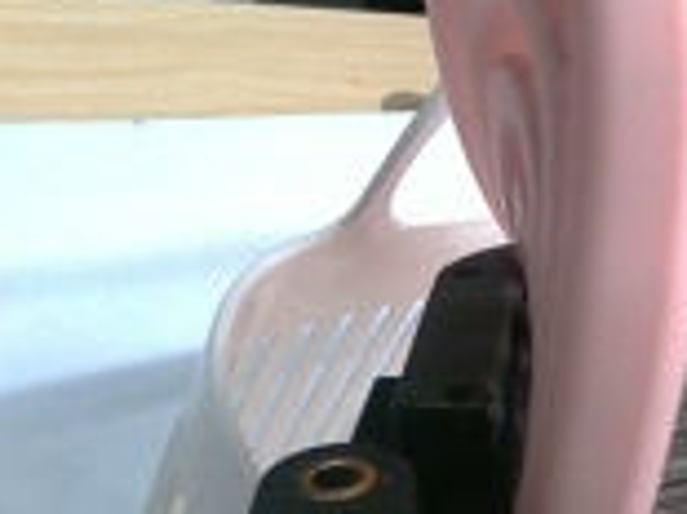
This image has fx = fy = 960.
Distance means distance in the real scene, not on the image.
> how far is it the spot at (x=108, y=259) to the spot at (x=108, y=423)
It comes to 5.3 cm.
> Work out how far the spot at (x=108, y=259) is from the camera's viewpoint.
Around 27.1 cm.
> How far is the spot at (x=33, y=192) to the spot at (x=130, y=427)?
The distance is about 7.9 cm.
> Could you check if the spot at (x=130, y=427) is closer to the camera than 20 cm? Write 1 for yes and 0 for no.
0
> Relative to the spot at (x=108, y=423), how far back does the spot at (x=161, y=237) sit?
5.0 cm more distance.
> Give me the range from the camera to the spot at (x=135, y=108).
Estimated at 35.9 cm.
